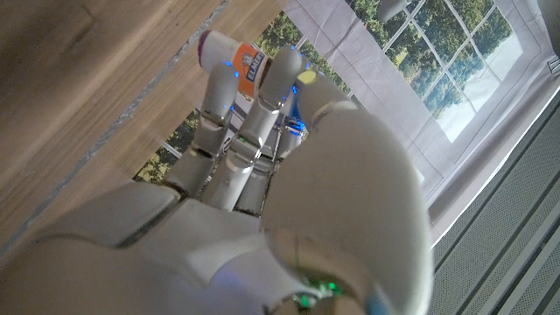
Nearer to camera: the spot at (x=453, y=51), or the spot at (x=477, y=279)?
The spot at (x=453, y=51).
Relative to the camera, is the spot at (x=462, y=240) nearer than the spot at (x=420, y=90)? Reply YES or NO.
NO.
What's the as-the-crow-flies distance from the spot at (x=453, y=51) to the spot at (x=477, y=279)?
105.7 centimetres.
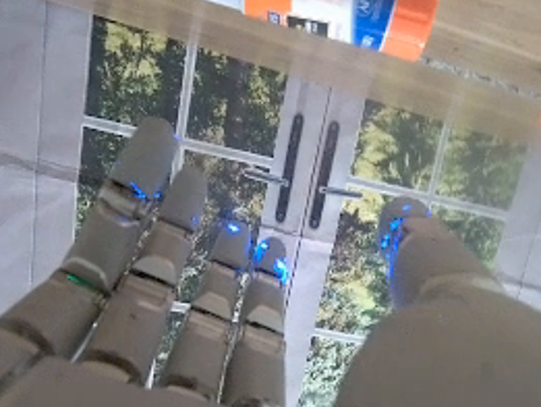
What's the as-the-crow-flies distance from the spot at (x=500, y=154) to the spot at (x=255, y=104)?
31.7 centimetres.
